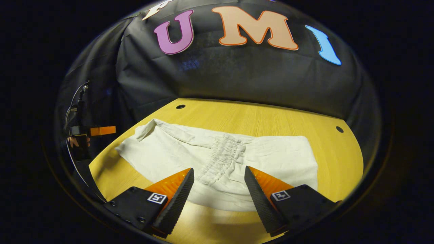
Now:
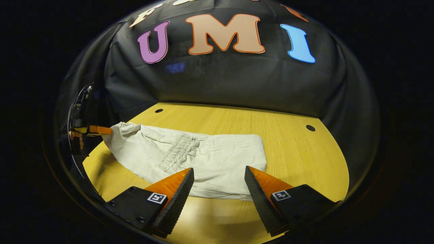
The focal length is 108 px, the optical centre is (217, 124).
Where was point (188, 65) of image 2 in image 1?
[217, 57]
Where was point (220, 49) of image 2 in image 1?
[254, 42]
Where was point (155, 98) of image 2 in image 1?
[175, 93]
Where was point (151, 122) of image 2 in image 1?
[173, 119]
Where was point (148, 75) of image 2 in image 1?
[168, 67]
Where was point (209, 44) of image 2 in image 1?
[242, 36]
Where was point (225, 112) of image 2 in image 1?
[259, 110]
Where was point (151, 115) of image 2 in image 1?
[172, 112]
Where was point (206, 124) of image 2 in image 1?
[242, 124]
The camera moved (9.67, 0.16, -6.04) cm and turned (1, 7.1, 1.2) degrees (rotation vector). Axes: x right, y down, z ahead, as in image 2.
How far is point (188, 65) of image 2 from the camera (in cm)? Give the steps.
In image 1: (217, 57)
Lens distortion: too large to triangulate
Depth ≈ 48.8 cm
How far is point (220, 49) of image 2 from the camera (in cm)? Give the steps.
In image 1: (254, 42)
Lens distortion: too large to triangulate
Depth ≈ 40.1 cm
